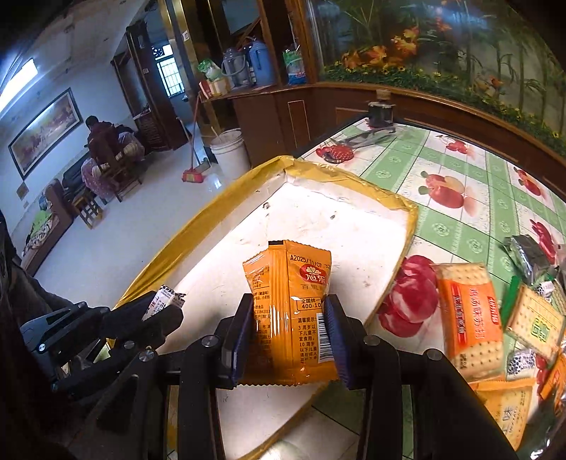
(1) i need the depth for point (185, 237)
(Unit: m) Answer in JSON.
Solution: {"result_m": 0.211}
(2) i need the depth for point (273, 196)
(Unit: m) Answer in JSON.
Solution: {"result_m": 0.281}
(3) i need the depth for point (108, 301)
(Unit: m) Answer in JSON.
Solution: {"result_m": 1.179}
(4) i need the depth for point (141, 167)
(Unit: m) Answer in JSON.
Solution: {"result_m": 2.764}
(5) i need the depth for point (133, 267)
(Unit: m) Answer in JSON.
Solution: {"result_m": 1.361}
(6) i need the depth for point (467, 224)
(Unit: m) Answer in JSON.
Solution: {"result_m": 0.201}
